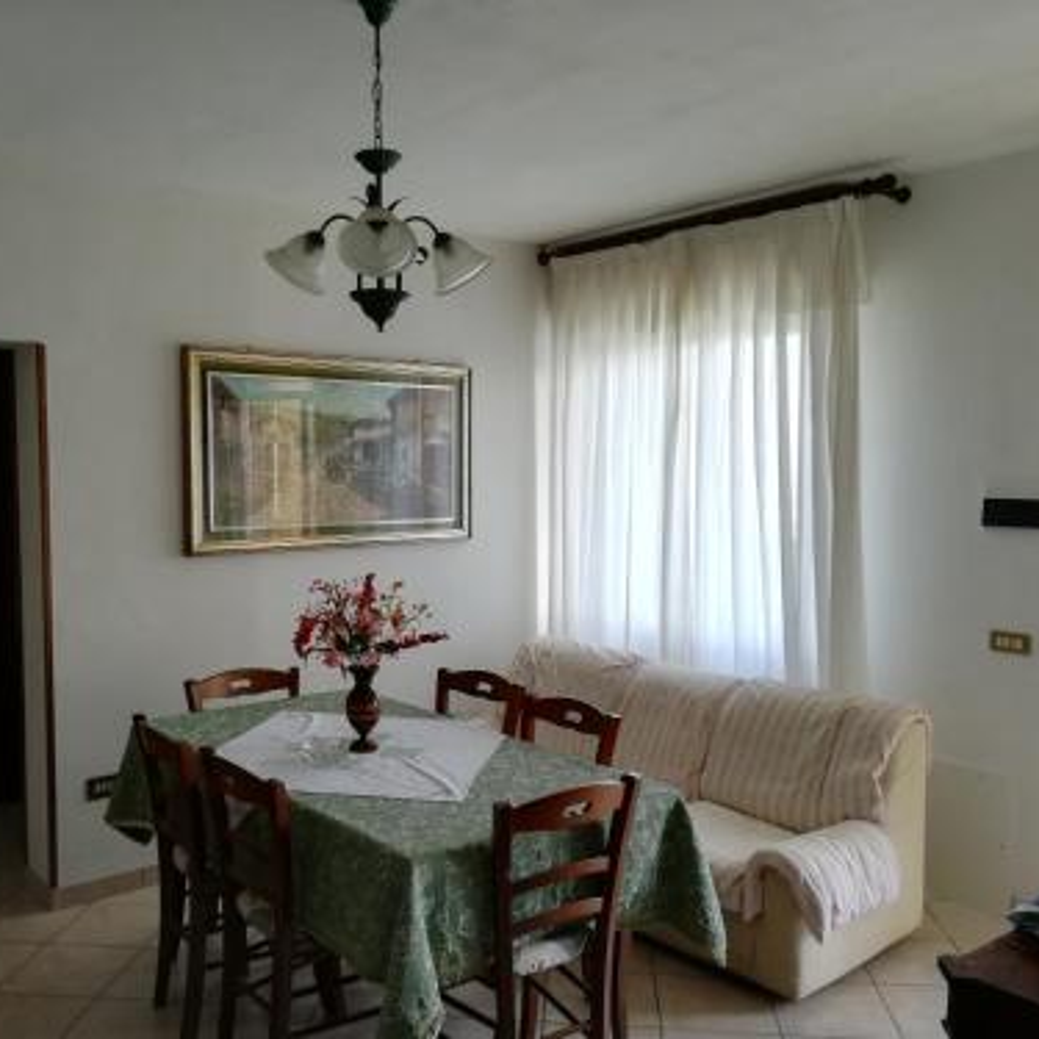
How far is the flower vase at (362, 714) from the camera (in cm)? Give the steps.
Opposite edges: (362, 664), (362, 753)
Real size ≈ 25.0 cm
Size in the image = 753 − 664 = 89 px
Focal length ≈ 1050 px
Distance = focal length × real size / size in the image = 1050 × 25.0 / 89 = 294.9 cm
